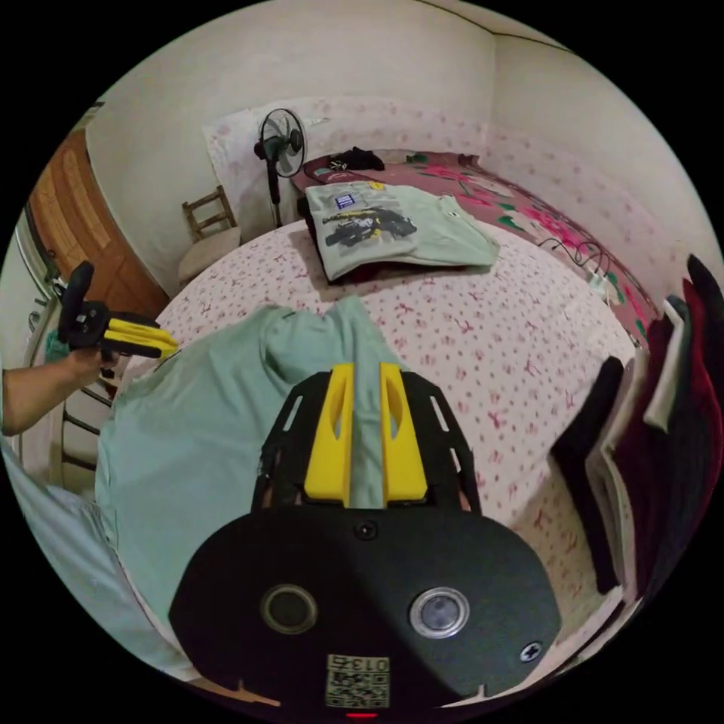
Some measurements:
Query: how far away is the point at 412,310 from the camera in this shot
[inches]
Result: The camera sees the point at 412,310 at a depth of 14.3 inches.
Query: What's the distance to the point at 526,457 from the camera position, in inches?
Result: From the lens, the point at 526,457 is about 9.2 inches away.
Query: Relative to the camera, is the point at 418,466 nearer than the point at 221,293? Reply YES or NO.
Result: YES
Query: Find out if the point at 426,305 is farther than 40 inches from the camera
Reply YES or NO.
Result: NO
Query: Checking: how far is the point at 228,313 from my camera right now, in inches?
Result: The point at 228,313 appears at a camera distance of 14.9 inches.
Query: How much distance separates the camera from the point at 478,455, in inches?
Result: The distance between the camera and the point at 478,455 comes out to 9.5 inches.
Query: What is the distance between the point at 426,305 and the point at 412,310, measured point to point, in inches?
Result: The straight-line distance between the point at 426,305 and the point at 412,310 is 1.2 inches.
